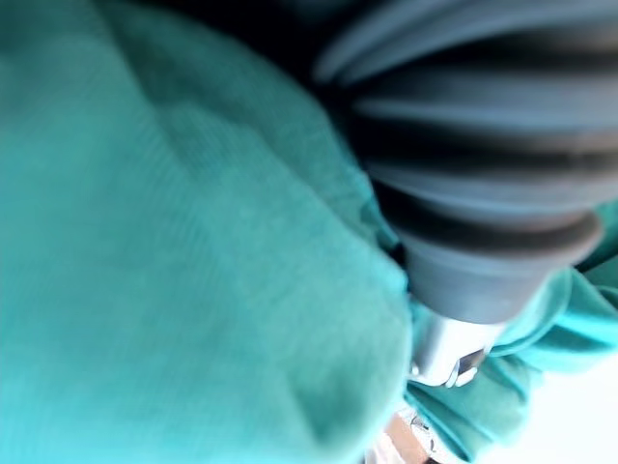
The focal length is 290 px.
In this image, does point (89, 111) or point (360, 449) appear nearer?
point (89, 111)

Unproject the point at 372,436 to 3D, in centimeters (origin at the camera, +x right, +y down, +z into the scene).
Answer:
(1.4, 5.1, 7.6)

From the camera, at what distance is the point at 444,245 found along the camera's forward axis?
6.6 cm

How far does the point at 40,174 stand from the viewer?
4.8cm

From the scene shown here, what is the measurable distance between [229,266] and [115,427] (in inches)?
1.29

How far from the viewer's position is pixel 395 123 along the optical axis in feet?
0.207

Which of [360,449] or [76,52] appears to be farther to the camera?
[360,449]

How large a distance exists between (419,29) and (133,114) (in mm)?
53

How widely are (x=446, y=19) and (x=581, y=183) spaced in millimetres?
39

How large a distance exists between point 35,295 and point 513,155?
88 millimetres

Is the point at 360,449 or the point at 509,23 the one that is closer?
the point at 509,23

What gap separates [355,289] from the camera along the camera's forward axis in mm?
71

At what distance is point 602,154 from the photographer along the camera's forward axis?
5.4 cm

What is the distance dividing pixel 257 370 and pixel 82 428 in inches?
1.17

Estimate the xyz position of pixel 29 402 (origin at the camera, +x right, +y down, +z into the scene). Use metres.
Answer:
(-0.045, 0.025, 0.045)

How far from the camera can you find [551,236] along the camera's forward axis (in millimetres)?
66

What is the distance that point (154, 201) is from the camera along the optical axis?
5.4cm

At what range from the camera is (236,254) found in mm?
60

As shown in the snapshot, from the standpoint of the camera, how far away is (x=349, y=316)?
0.234ft

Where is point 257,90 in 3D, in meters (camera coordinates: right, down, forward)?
(-0.012, -0.031, 0.060)

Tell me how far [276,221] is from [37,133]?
1.65 inches
